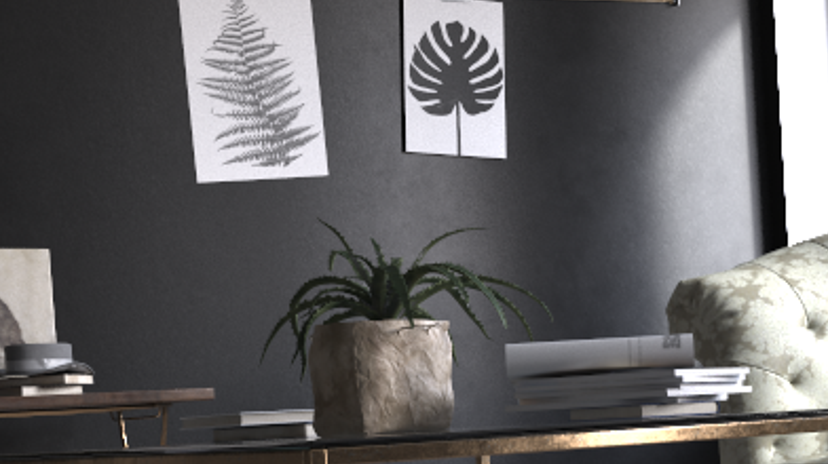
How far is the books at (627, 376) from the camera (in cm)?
325.0
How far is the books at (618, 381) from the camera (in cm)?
325.8
